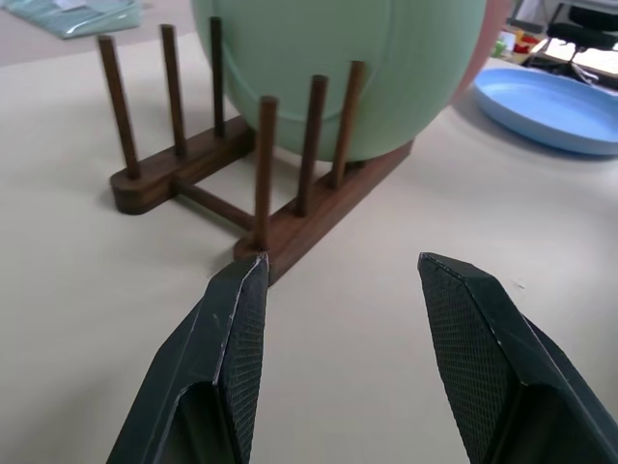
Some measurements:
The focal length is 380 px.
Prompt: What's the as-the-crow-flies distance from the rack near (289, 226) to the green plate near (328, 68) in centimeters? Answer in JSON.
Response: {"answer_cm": 9.5}

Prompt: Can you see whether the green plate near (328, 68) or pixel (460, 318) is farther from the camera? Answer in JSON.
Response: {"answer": "green plate near (328, 68)"}

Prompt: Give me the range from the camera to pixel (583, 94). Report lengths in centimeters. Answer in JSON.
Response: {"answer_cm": 48.6}

